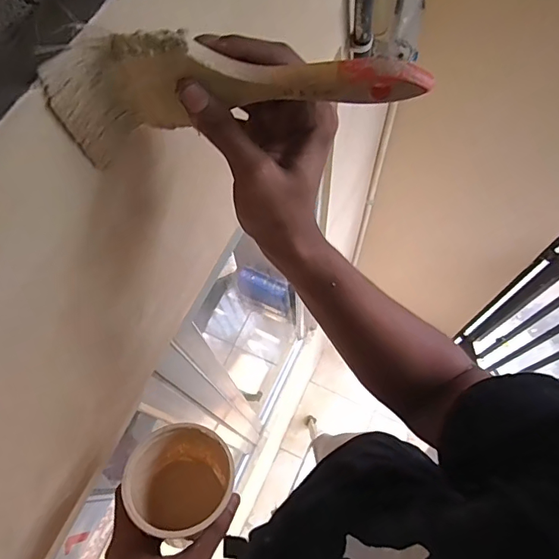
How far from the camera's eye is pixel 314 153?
0.923ft

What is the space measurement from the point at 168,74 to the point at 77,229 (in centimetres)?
11.3

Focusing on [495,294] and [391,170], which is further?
[495,294]

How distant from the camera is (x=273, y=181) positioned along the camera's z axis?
266 mm

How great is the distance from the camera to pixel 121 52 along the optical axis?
233 mm

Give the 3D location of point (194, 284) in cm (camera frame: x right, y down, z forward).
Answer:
(-9.3, 0.6, 50.5)

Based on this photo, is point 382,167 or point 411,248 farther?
point 411,248

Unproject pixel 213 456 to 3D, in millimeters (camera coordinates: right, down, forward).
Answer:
(-61, 165, 427)

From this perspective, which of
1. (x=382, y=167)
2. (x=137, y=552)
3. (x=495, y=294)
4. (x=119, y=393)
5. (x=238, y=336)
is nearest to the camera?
(x=137, y=552)

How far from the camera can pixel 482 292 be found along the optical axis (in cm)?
172.2

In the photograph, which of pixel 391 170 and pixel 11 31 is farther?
pixel 391 170

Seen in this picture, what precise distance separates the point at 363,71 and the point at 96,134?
0.500 ft

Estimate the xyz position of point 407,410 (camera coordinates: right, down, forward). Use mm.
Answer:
(122, 125, 438)

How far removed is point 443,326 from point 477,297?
0.262 metres

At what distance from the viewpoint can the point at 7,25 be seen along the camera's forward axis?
248 mm

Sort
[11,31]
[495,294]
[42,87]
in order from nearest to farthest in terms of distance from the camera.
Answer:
[42,87] → [11,31] → [495,294]

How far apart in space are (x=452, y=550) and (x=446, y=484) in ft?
0.227

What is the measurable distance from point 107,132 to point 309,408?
2340 millimetres

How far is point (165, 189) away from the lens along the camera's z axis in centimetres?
36.4

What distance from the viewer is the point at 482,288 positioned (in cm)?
171.3

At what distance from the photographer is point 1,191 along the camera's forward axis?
0.737ft

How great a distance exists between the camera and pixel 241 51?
24.7 cm

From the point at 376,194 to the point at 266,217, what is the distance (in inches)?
56.36
